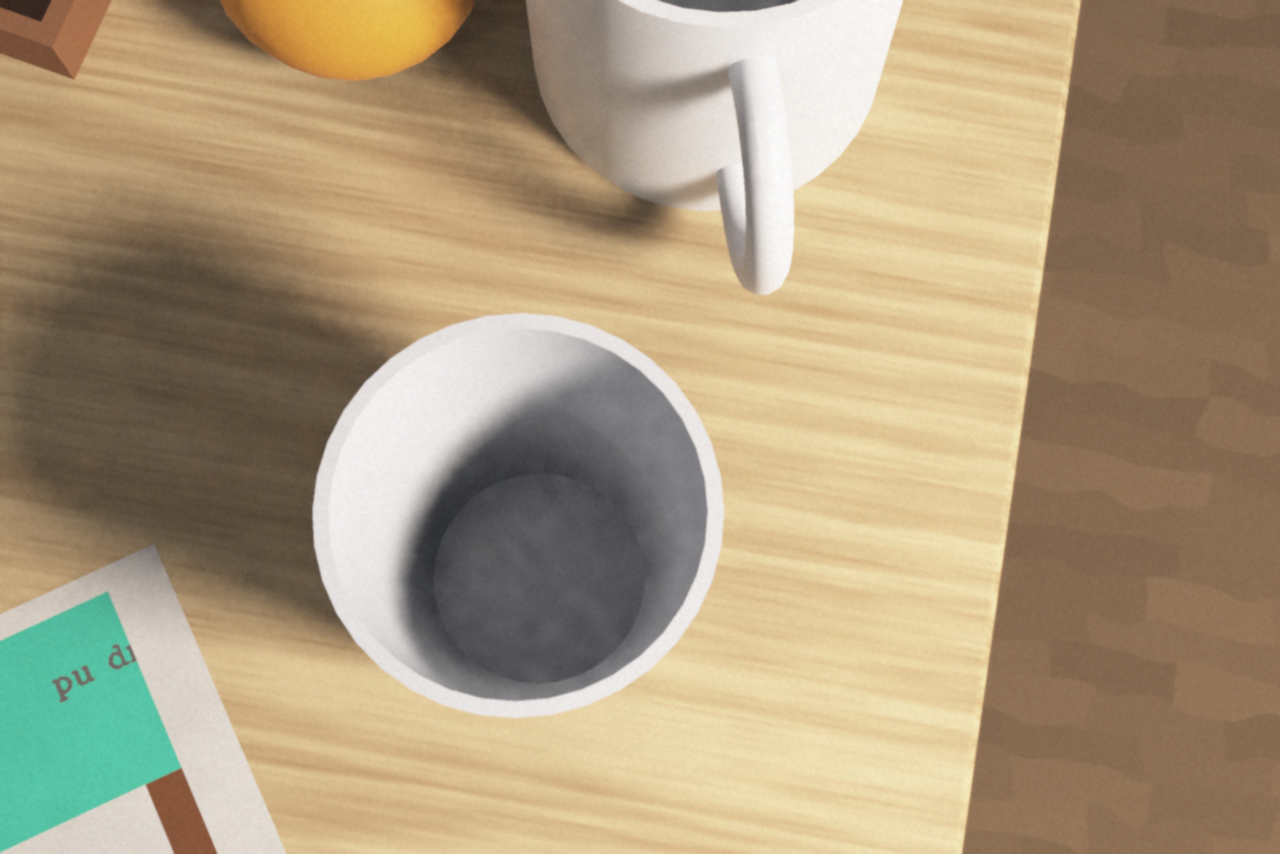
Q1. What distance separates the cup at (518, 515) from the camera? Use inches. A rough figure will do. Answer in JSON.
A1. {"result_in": 18}

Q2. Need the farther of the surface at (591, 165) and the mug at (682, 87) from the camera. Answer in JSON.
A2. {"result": "surface at (591, 165)"}

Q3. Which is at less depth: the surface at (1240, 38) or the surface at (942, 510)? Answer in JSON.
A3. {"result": "surface at (942, 510)"}

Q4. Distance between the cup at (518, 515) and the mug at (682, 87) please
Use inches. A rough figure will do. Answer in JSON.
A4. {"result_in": 4}

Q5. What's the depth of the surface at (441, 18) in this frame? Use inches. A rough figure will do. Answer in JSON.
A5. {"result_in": 18}

